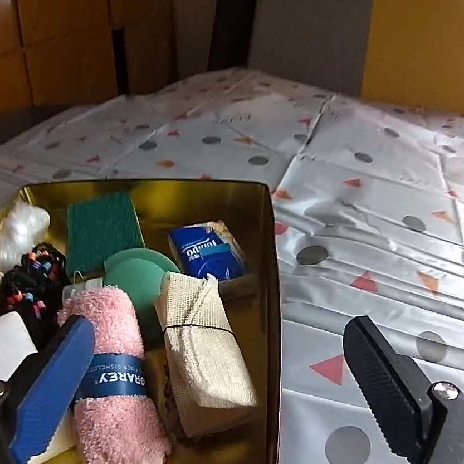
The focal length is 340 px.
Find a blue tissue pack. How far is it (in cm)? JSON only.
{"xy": [203, 249], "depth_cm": 27.5}
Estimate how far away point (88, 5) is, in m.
0.951
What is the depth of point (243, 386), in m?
0.165
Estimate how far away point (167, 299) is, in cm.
21.3
